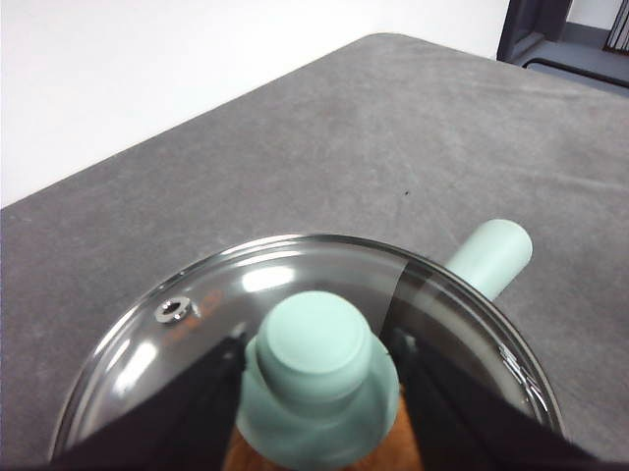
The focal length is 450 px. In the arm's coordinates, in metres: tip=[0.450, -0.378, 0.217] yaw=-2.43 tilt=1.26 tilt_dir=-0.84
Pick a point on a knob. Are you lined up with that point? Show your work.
Knob: at (316, 377)
Spot straight below the gripper: (325, 343)
Offset right in the picture ≈ -0.001 m
Offset up in the picture ≈ -0.015 m
Picture right, in the arm's axes = (cos(yaw), sin(yaw)) = (cos(-2.43), sin(-2.43)) = (-0.757, -0.653)
Picture up, in the arm's axes = (-sin(yaw), cos(yaw)) = (0.653, -0.757)
Move = offset right · picture right + offset up · picture up = -0.001 · (-0.757, -0.653) + (-0.015) · (0.653, -0.757) = (-0.009, 0.012) m
New position = tip + move = (0.450, -0.378) + (-0.009, 0.012) = (0.441, -0.366) m
Distance to move = √((-0.009)² + 0.012²) = 0.015 m
Lined up (within 0.02 m)? 0.015 < 0.02, so yes
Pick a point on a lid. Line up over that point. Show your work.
Lid: at (197, 324)
Spot straight below the gripper: (325, 343)
Offset right in the picture ≈ -0.052 m
Offset up in the picture ≈ 0.038 m
Picture right, in the arm's axes = (cos(yaw), sin(yaw)) = (cos(-2.43), sin(-2.43)) = (-0.757, -0.653)
Picture up, in the arm's axes = (-sin(yaw), cos(yaw)) = (0.653, -0.757)
Move = offset right · picture right + offset up · picture up = -0.052 · (-0.757, -0.653) + 0.038 · (0.653, -0.757) = (0.064, 0.005) m
New position = tip + move = (0.450, -0.378) + (0.064, 0.005) = (0.514, -0.373) m
Distance to move = √(0.064² + 0.005²) = 0.064 m
Lined up already (within 0.02 m)? 0.064 ≥ 0.02, so no
